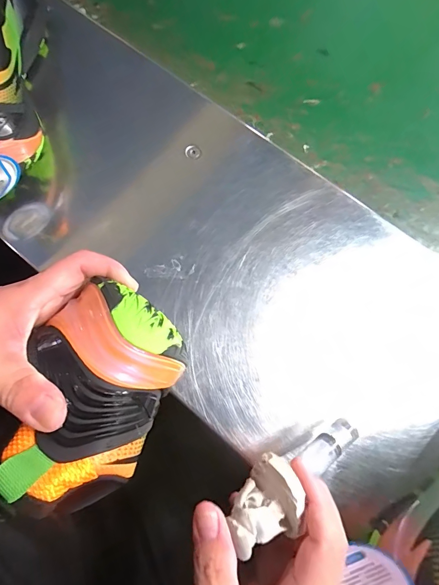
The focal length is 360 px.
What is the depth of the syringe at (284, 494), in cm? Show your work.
Edges: (330, 422), (245, 562)
Real size ≈ 9.6 cm
Apparent size = √((330 − 245)² + (562 − 422)²) = 164 px
Distance from the camera = focal length × real size / apparent size = 360 × 9.6 / 164 = 21.1 cm
